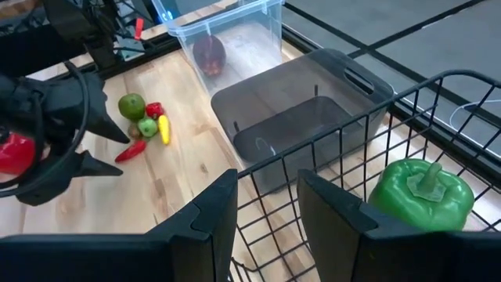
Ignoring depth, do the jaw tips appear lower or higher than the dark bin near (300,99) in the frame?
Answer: In the frame, the jaw tips appear lower than the dark bin near (300,99).
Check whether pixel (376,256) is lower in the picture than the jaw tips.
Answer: Yes.
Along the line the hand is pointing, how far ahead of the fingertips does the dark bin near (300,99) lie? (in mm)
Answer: Roughly 310 millimetres ahead of the tips.
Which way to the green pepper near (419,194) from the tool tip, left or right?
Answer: The answer is right.
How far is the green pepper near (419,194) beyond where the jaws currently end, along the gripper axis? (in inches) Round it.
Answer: 3 inches forward.
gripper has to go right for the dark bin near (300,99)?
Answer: Yes
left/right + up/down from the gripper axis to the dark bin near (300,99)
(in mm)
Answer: It's 71 millimetres right and 28 millimetres down.
